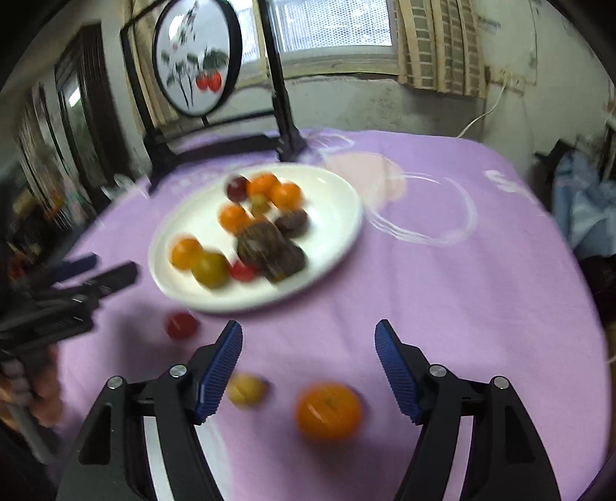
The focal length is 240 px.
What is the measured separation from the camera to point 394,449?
114mm

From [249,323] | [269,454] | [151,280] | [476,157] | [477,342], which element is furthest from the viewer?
[476,157]

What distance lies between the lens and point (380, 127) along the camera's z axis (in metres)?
0.86

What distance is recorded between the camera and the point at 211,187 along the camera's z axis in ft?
1.08

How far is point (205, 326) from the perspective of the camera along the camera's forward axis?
0.660ft

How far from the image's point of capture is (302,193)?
0.927 feet

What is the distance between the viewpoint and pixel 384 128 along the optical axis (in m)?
0.86

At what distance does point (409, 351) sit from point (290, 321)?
12.5 centimetres

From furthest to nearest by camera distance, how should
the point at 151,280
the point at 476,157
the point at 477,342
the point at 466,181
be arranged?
1. the point at 476,157
2. the point at 466,181
3. the point at 151,280
4. the point at 477,342

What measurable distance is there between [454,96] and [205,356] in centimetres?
109.6

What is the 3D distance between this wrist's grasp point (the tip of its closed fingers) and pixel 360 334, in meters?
0.07

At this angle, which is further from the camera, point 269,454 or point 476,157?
point 476,157

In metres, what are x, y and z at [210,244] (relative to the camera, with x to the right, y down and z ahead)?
(-0.122, -0.023, 0.274)

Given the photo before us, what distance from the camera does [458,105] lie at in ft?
2.17

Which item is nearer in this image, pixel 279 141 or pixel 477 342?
pixel 477 342

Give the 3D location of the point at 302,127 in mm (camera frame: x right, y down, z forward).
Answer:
(-33, -605, 938)

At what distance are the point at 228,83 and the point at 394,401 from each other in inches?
17.90

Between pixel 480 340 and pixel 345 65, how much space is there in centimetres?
99.8

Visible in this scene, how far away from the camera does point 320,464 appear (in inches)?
4.56

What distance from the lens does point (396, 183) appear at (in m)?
0.30

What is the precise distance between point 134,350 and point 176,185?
37.0 cm

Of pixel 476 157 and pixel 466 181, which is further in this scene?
pixel 476 157

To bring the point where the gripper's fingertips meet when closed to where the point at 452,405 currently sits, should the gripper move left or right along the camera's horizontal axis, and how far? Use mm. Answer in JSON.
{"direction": "right", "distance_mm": 44}

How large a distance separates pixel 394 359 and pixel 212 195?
334 mm

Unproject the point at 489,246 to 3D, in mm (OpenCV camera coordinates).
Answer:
(198, -18, 205)

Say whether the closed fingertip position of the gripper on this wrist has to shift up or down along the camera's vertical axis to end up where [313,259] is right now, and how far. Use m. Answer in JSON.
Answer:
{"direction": "up", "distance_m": 0.040}

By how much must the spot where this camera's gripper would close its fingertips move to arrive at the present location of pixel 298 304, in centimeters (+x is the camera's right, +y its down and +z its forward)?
(-1.1, 0.0, 7.8)
